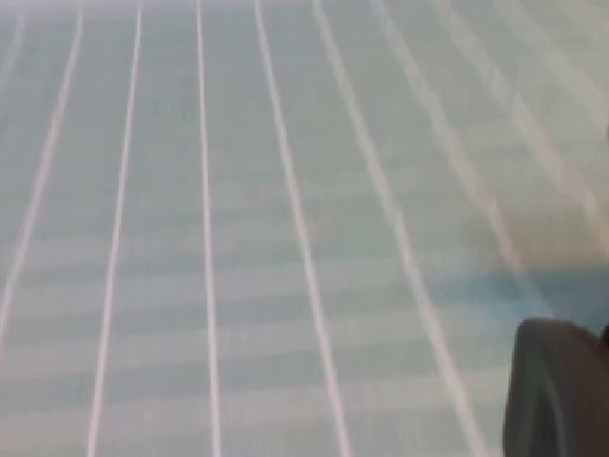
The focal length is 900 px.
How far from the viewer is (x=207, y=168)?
0.540m

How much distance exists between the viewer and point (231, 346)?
40.3 cm

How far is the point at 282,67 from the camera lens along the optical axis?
66.5 centimetres

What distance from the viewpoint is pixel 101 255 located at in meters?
0.468

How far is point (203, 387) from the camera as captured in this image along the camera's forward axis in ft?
1.249

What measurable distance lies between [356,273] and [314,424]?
102mm

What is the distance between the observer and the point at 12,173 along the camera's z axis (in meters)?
0.549

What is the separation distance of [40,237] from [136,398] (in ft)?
0.484

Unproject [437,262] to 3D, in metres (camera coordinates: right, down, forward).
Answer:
(0.065, 0.017, 0.447)

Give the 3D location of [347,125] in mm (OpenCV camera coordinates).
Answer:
(28, -66, 577)

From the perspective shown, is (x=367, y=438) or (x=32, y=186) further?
(x=32, y=186)

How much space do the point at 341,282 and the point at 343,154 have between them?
0.131 meters

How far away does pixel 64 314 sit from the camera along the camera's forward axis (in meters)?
0.427

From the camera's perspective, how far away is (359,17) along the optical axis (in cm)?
74.1

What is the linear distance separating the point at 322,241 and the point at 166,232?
0.086 metres

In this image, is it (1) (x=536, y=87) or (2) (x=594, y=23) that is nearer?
(1) (x=536, y=87)

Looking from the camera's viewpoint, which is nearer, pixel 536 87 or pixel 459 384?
pixel 459 384

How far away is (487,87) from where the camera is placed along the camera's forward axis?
61.3 cm

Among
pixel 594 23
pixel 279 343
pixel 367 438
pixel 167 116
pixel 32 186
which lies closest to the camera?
pixel 367 438

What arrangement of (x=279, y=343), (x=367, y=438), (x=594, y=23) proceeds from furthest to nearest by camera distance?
(x=594, y=23) > (x=279, y=343) > (x=367, y=438)

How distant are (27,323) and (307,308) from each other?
0.133 metres

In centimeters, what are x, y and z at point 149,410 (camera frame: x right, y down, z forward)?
(-6.4, 7.5, 37.1)

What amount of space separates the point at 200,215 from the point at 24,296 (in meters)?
0.107
